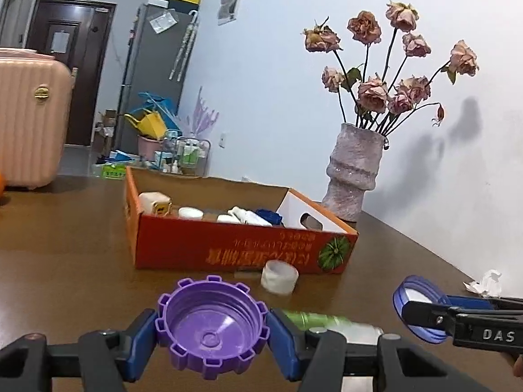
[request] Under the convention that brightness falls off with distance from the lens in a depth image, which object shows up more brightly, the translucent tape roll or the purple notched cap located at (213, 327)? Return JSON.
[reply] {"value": "the purple notched cap"}
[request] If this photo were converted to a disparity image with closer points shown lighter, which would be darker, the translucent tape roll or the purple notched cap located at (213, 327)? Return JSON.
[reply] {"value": "the translucent tape roll"}
